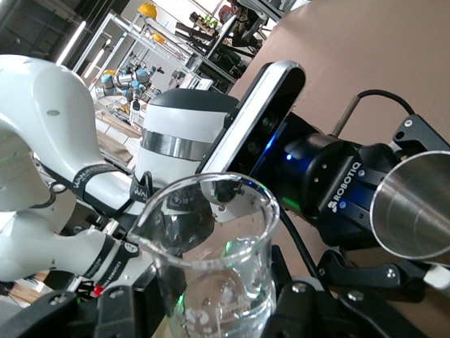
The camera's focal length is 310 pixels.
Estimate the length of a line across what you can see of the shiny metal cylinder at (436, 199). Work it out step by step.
Real span ≈ 5.2 cm
Opposite edges: (433, 262), (439, 151)
Span in pixels = √((439 - 433)² + (262 - 151)²) = 111 px
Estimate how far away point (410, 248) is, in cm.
15.2
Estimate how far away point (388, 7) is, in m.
0.630
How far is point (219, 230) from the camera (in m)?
0.152
